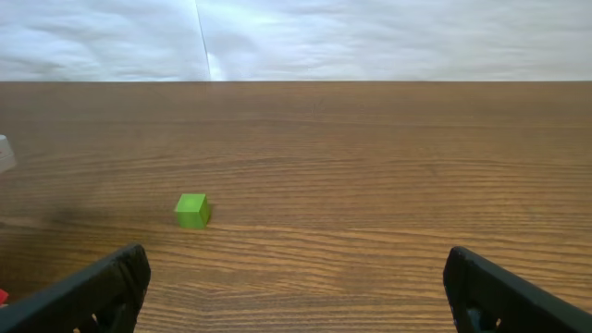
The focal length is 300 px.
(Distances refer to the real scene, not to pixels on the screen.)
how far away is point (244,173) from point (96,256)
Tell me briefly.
0.184 meters or so.
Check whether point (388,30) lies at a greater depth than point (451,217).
yes
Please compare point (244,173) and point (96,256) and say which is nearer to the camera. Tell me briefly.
The nearer one is point (96,256).
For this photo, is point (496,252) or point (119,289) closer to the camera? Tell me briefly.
That's point (119,289).
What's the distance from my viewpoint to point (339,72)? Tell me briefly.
Around 0.617 meters.
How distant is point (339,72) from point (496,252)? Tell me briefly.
I get 0.441 meters.
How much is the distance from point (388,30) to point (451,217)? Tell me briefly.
Around 0.390 meters, point to point.
